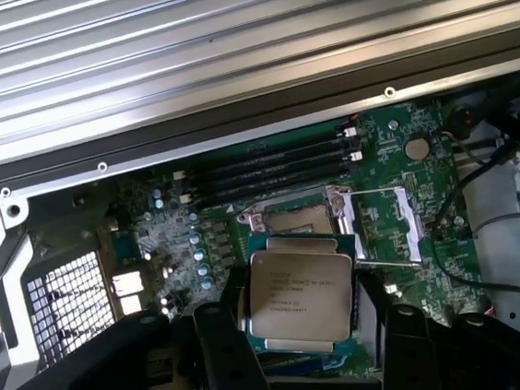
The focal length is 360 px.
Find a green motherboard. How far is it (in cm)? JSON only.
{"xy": [193, 206], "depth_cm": 30.3}
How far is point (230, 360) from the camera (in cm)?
7.9
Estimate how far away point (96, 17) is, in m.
0.34
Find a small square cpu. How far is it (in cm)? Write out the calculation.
Pixel: (301, 292)
Edge pixels: (299, 351), (302, 235)
Size in the image = √((302 - 299)² + (351 - 235)²) = 116 px
Physical size ≈ 4.4 cm
Depth = focal length · physical size / size in the image = 360 · 4.4 / 116 = 13.7 cm
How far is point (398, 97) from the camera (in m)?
0.16
